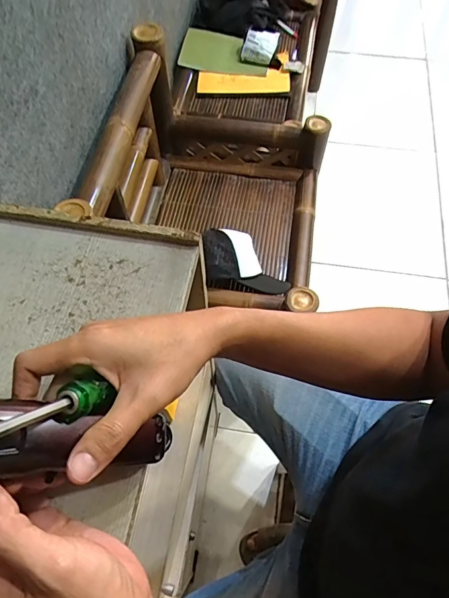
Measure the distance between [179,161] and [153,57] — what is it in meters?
0.31

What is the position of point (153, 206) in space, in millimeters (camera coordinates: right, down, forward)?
(-198, -258, 1158)

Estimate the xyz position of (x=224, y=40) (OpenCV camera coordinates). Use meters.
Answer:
(0.001, -0.841, 1.356)

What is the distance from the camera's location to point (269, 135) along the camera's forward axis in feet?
3.85

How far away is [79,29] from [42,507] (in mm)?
820

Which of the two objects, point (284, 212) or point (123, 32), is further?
point (284, 212)

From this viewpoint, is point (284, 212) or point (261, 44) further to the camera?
point (261, 44)

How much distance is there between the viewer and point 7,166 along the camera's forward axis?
63.6 centimetres

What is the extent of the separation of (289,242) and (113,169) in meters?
0.51

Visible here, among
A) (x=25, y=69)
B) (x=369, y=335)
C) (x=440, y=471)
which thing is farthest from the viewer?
(x=25, y=69)

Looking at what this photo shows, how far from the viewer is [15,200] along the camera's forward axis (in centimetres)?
66.5

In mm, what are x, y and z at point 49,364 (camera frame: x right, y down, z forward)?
(-116, 43, 277)

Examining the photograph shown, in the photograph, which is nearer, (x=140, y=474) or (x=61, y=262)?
(x=140, y=474)

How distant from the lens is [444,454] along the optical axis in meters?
0.29

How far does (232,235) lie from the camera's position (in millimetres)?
955

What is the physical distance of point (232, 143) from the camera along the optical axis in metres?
1.25

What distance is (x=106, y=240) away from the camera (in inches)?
16.11

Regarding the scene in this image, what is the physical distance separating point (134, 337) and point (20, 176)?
51.1 centimetres

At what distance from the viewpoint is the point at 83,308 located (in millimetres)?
378

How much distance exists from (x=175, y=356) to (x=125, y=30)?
949 mm

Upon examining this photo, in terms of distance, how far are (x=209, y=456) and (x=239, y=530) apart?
0.20m

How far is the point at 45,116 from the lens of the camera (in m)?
0.71

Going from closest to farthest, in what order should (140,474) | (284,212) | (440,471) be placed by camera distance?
(440,471) < (140,474) < (284,212)
